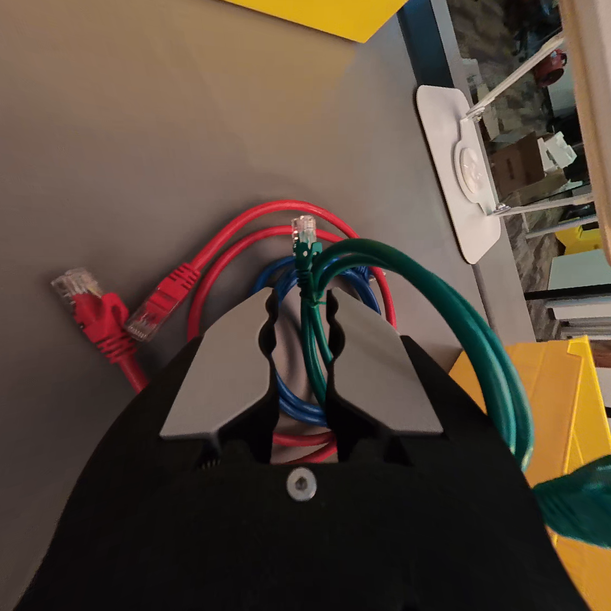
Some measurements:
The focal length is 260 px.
Point (410, 153) — depth?
279 millimetres.
Between point (33, 565) and point (512, 19), how much farther out is the latter?
It's 3706 millimetres deeper.
What distance is there between point (97, 33) and point (512, 19)?
Around 6363 millimetres, point to point.
Can you see whether point (537, 104) or point (414, 330) is farther from the camera?
Point (537, 104), it's more distant.
Say how far point (537, 104) is from point (147, 189).
That's roughly 6650 millimetres.
